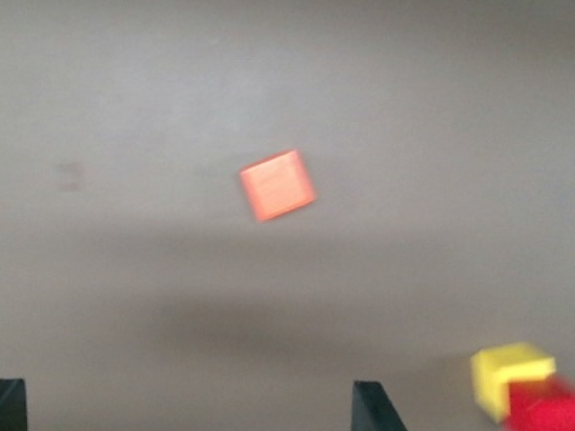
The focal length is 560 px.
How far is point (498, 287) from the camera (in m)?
0.56
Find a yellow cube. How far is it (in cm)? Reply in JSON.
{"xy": [501, 364], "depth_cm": 52.5}
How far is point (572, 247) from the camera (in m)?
0.56
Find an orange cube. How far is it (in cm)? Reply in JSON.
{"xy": [276, 181], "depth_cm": 51.2}
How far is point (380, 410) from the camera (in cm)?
13.0
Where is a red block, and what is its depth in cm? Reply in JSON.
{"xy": [552, 414], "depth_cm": 46.5}
